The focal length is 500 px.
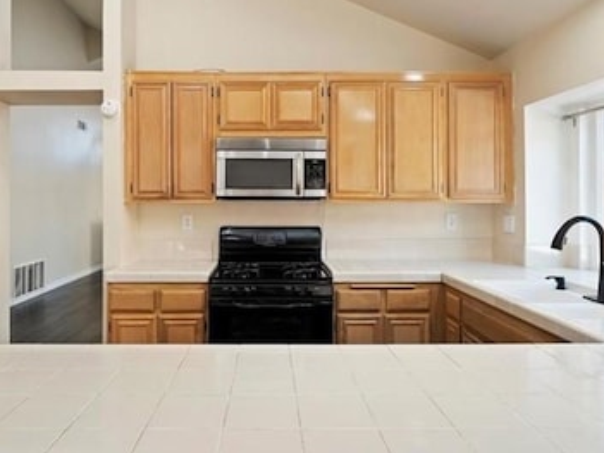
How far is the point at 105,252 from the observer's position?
3.00 meters

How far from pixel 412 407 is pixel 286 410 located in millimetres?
247

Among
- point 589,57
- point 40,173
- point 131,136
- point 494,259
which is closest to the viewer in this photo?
point 589,57

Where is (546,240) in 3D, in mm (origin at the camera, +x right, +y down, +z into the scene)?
(1523, 74, 3272)

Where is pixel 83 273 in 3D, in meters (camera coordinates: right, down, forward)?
(-3.06, 0.63, 6.93)

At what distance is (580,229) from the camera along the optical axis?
10.3ft

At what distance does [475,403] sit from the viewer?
1055 millimetres

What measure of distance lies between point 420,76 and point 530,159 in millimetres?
860

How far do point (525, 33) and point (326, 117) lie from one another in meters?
1.29

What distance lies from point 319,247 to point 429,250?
2.65 feet

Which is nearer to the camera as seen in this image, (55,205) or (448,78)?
(448,78)

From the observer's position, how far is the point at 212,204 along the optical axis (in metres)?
3.51

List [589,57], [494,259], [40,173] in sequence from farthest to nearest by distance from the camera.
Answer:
[40,173], [494,259], [589,57]

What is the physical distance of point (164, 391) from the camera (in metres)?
1.08

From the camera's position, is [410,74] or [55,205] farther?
[55,205]

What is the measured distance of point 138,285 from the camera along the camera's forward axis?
2.89 metres

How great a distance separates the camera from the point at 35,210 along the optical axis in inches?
214

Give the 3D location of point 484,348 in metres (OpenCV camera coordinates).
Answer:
(0.50, 0.33, 1.45)

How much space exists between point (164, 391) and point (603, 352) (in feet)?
3.77

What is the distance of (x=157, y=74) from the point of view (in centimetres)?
305

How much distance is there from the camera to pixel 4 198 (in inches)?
122

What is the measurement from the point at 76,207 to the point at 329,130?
4708 millimetres
